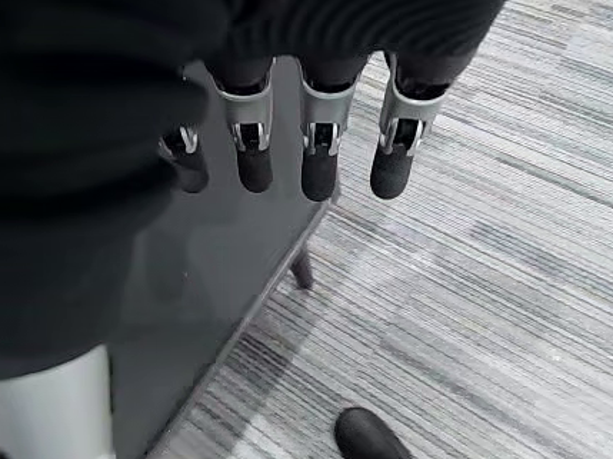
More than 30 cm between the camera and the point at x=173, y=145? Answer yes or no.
no
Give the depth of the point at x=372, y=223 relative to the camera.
approximately 69.2 cm
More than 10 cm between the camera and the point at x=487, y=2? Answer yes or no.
no
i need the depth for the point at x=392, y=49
approximately 7.9 cm
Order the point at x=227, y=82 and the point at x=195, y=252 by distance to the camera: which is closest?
the point at x=227, y=82
